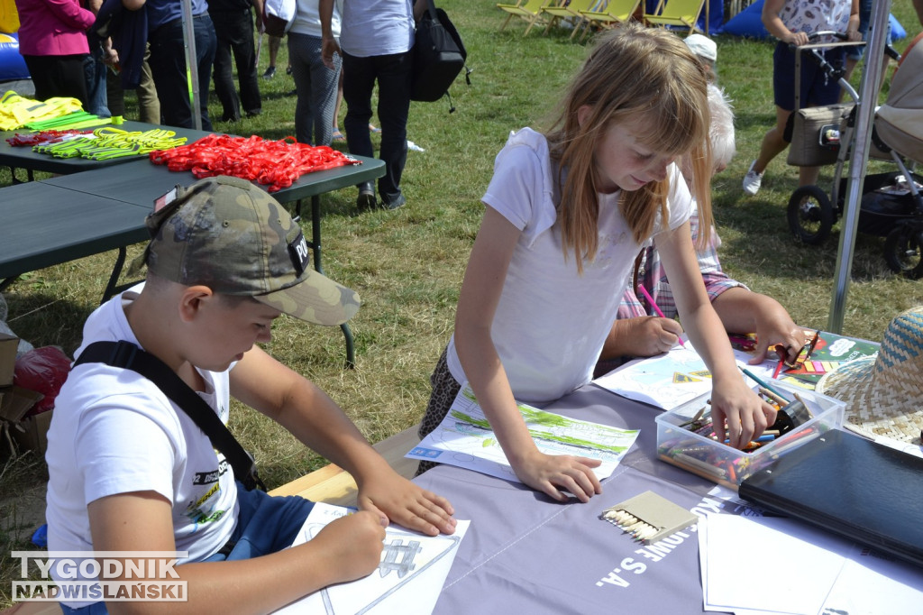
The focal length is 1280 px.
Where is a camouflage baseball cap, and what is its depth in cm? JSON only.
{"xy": [241, 251], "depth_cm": 150.1}
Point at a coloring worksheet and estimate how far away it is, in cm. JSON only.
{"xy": [543, 428], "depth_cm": 182.7}
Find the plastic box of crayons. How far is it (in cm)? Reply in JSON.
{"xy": [727, 460], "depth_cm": 167.1}
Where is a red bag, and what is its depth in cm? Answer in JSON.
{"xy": [42, 374], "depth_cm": 286.4}
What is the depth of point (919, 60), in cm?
361.8
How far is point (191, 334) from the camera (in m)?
1.527
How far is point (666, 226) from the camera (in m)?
1.923
